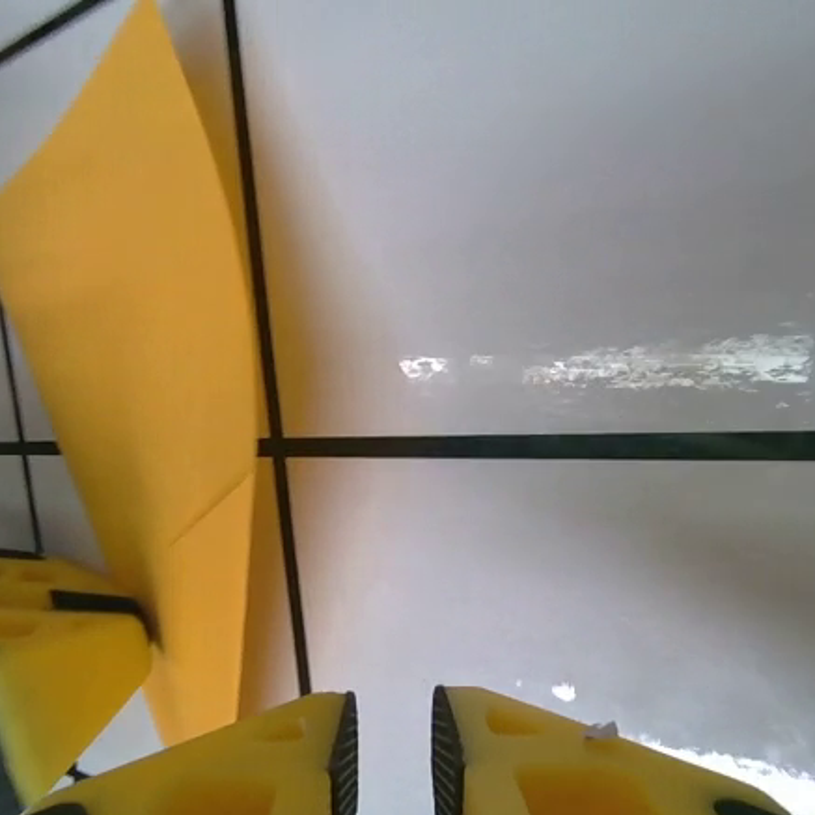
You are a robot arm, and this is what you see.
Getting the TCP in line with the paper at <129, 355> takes fifty-nine millimetres to the left and eighteen millimetres up.
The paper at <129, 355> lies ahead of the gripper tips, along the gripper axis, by ninety-one millimetres.
